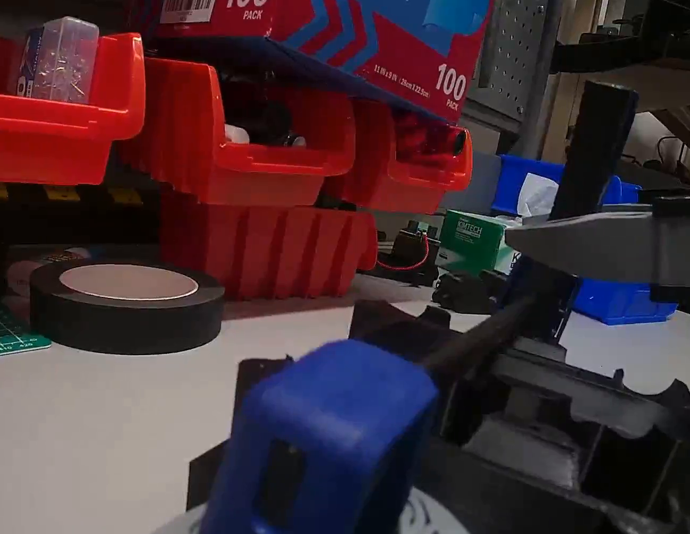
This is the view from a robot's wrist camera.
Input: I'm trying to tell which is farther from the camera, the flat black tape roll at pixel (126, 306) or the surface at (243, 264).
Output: The surface at (243, 264).
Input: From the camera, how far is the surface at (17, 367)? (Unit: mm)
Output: 215 mm.
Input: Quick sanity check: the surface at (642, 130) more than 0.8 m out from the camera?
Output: Yep.
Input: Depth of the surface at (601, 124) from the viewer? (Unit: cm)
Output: 20.8 cm.
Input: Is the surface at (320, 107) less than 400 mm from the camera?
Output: Yep.
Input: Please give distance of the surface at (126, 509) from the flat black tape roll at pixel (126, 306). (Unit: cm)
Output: 12.7 cm.
